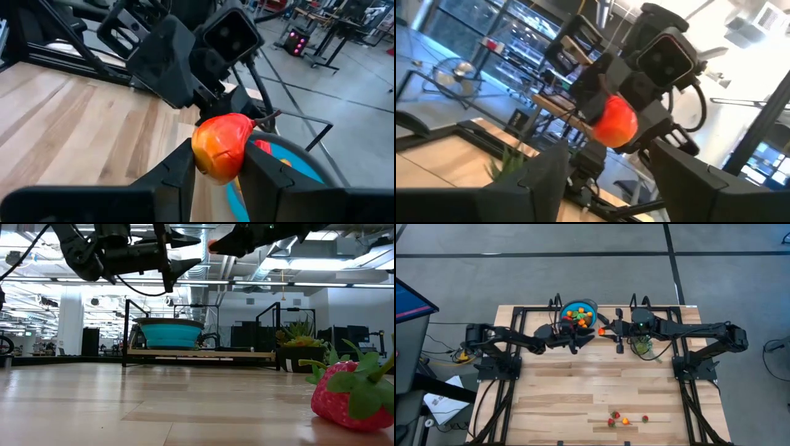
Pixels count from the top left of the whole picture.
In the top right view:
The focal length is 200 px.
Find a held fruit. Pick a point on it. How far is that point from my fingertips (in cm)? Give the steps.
Where the fingertips would meet: at (612, 147), depth ≈ 11.0 cm
Held fruit: at (612, 121), depth ≈ 12.0 cm
Ahead = object depth − fingertip depth = 12.0 − 11.0 = 1.0 cm
Right of the fingertips ≈ 0.1 cm
Down from the fingertips ≈ -1.4 cm
Straight-line distance = √(ahead² + right² + down²) = √(1.0² + 0.1² + (-1.4)²) = 1.7 cm
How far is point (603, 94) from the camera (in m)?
0.147
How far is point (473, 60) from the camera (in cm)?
407.2
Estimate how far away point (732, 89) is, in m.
3.791
